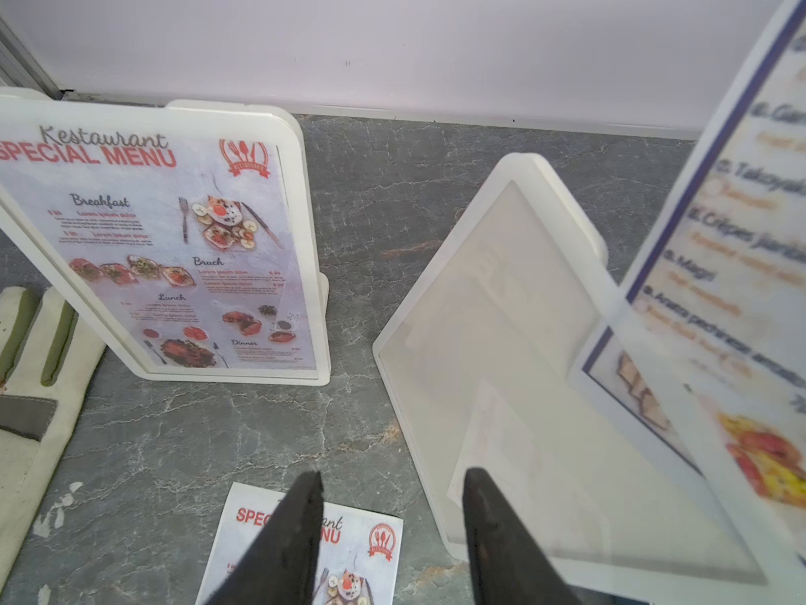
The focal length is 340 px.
Which way should the gripper move sideways to get away from the DIM SUM INN menu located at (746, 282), left or right?
=> left
Which vertical image direction gets the gripper out of the way of the DIM SUM INN menu?
=> down
